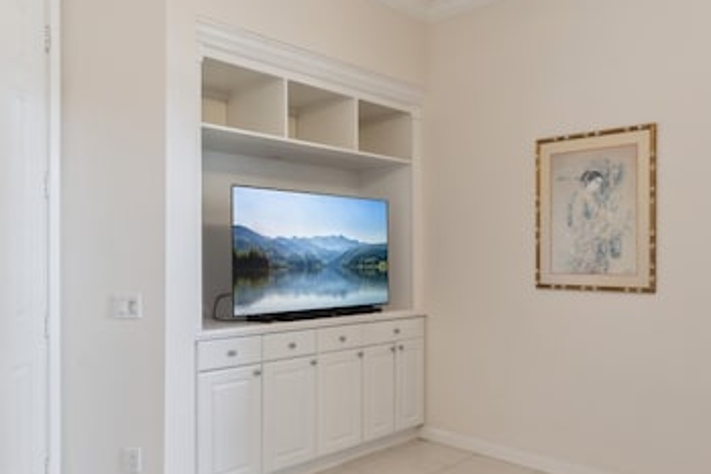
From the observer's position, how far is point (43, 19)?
8.38ft

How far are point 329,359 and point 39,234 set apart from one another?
5.42 feet

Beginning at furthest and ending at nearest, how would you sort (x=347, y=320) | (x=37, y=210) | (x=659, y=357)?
(x=347, y=320) → (x=659, y=357) → (x=37, y=210)

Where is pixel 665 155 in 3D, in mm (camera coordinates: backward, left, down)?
(-2934, -1599, -414)

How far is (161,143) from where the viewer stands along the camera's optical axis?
268cm

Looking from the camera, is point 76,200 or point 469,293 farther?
point 469,293

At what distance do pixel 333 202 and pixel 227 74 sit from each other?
0.95 meters

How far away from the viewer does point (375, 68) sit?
3705mm

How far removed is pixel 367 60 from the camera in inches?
144

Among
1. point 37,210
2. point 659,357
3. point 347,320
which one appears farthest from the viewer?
point 347,320

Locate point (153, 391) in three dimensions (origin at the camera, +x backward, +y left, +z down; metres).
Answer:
(-2.63, 0.92, 0.71)

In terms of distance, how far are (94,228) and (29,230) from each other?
0.29m

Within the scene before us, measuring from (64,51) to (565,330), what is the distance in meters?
2.95

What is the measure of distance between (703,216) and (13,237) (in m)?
3.11

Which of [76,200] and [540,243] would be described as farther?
[540,243]

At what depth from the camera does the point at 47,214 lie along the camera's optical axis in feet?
8.38

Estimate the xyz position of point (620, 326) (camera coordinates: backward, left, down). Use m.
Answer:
(-3.06, -1.44, 0.49)

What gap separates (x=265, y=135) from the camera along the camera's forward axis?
313cm

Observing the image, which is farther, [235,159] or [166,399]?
[235,159]

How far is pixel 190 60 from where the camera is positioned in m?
2.79

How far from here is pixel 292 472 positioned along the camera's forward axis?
128 inches

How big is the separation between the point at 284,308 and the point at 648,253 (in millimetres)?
1981

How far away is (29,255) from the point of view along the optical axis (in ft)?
7.91
